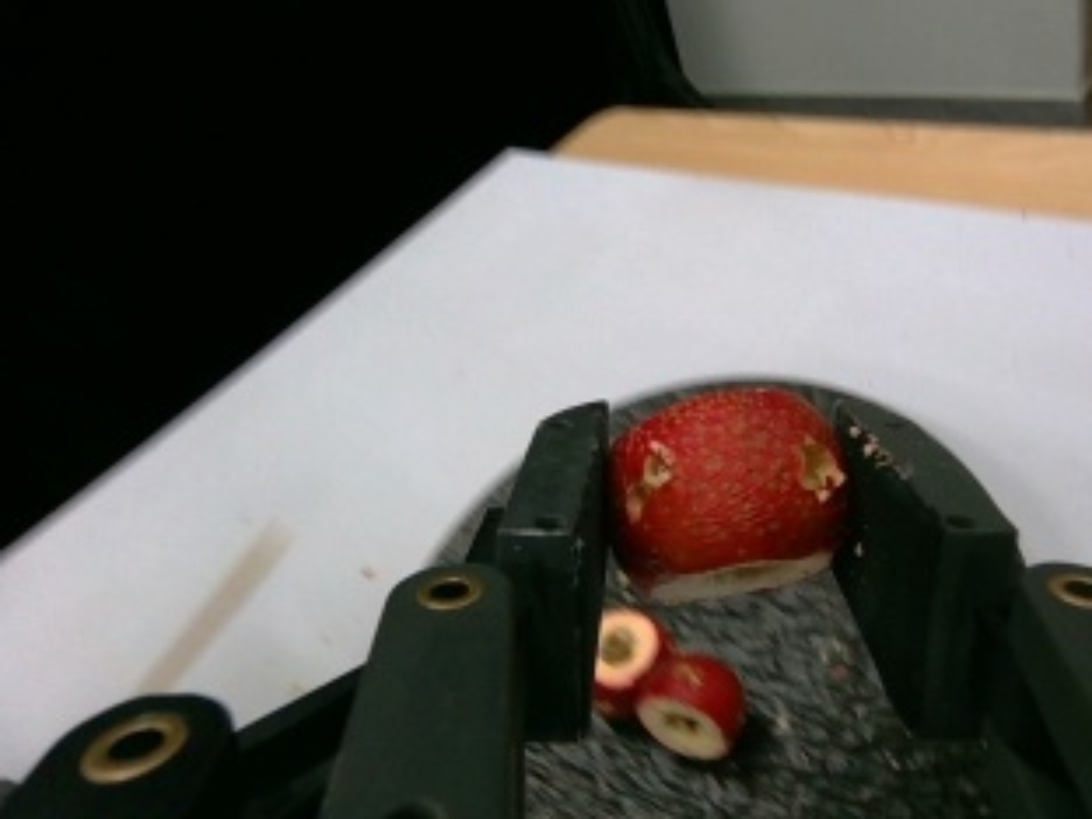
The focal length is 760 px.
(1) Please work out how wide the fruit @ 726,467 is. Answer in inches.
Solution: 1.0
